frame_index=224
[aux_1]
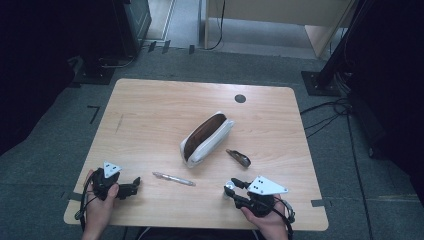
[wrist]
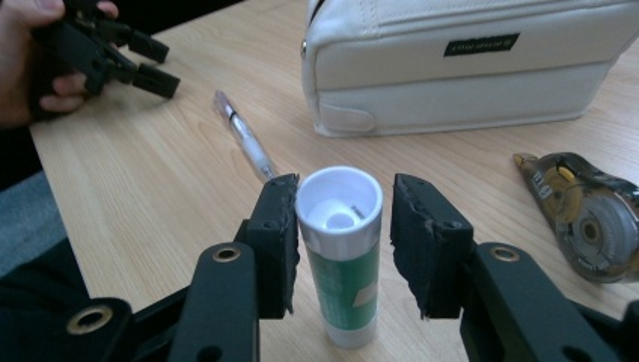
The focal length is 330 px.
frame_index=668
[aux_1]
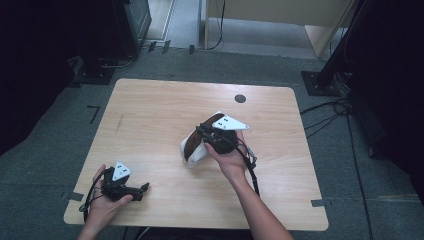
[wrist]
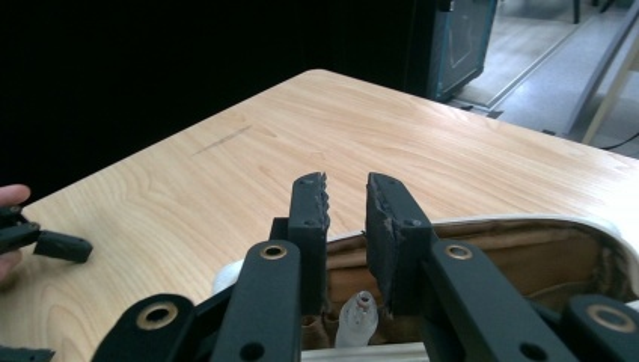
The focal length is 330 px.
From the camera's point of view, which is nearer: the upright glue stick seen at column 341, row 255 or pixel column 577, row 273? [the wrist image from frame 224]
upright glue stick seen at column 341, row 255
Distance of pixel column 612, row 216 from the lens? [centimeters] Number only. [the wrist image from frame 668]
27.6
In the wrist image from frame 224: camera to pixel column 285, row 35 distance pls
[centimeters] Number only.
41.6
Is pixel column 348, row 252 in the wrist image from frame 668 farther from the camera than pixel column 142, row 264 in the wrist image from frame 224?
nope
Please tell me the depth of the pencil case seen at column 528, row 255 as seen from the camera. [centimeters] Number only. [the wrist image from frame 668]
15.6
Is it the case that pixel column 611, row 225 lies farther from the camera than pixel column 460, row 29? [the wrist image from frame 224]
nope
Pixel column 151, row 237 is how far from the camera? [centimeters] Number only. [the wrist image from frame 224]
21.5
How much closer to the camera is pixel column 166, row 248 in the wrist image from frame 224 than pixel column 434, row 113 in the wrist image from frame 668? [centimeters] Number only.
22.5
